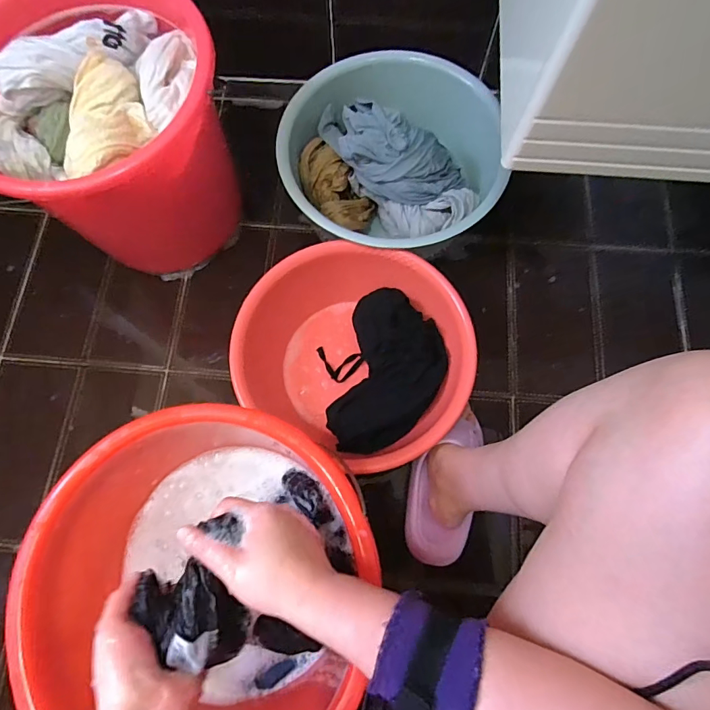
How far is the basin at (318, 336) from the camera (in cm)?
71.8
